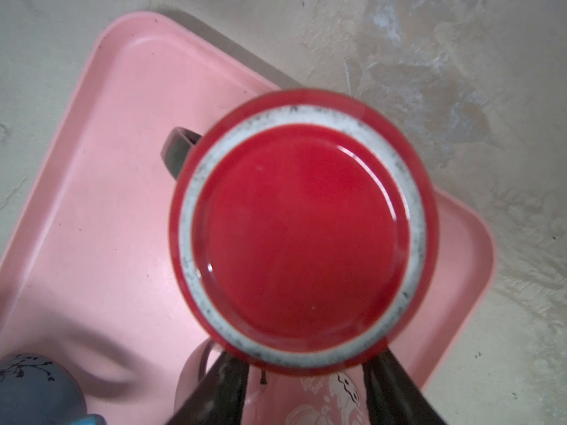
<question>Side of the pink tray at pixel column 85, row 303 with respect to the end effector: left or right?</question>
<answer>left</answer>
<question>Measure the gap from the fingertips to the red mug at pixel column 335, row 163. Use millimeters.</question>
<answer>70 mm</answer>
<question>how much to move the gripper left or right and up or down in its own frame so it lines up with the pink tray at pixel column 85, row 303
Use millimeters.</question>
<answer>left 150 mm, down 40 mm</answer>
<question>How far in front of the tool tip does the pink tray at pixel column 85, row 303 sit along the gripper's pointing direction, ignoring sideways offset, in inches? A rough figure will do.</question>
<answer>2 in</answer>
